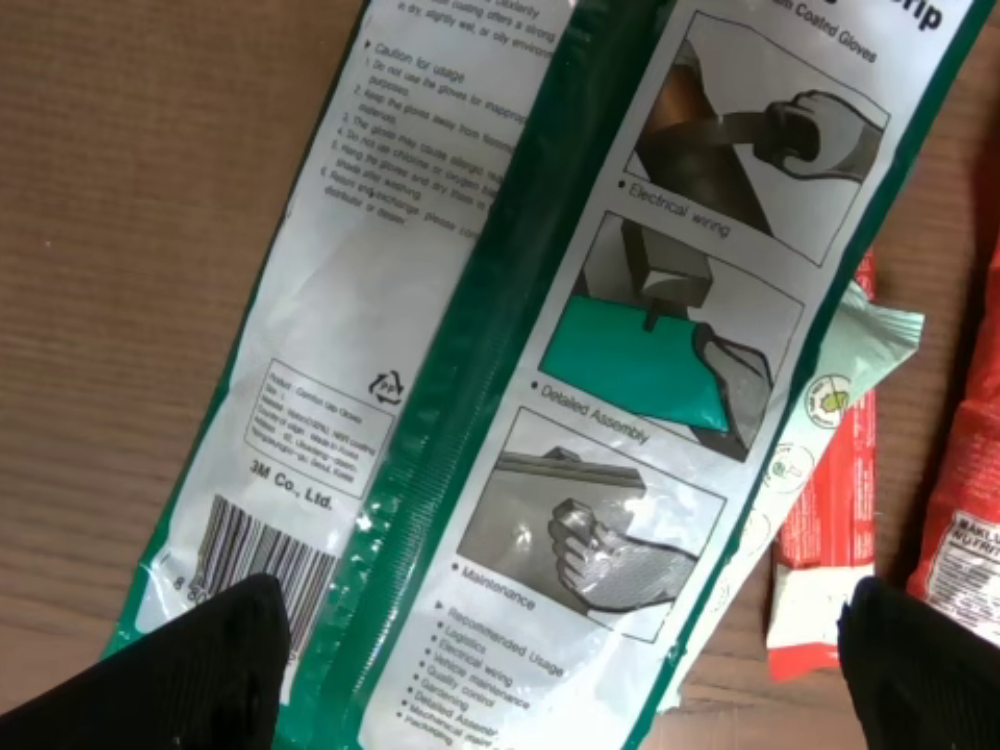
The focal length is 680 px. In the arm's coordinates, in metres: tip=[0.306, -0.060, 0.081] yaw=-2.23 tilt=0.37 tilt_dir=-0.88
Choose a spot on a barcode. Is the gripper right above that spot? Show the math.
Barcode: pixel (246, 548)
Spot straight below the gripper: (534, 506)
Error right in the image ~ -0.067 m
Error up in the image ~ -0.014 m
Image right, in the arm's axes = (cos(yaw), sin(yaw)) = (cos(-2.23), sin(-2.23)) = (-0.612, -0.790)
Image up, in the arm's axes = (-sin(yaw), cos(yaw)) = (0.790, -0.612)
Move = error right * image right + error up * image up = -0.067 * (-0.612, -0.790) + (-0.014) * (0.790, -0.612) = (0.030, 0.061) m
Goal = tip + move = (0.306, -0.060) + (0.030, 0.061) = (0.336, 0.001) m
Distance to move = sqrt(0.030**2 + 0.061**2) = 0.068 m
Lined up (within 0.02 m)? 0.068 >= 0.02, so no
